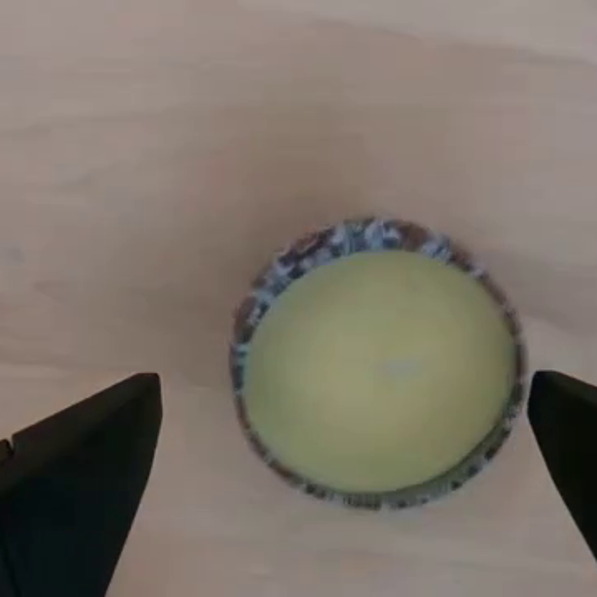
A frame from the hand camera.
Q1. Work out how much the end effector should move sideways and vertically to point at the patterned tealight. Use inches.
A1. 0.3 inches to the right, then 0.2 inches up.

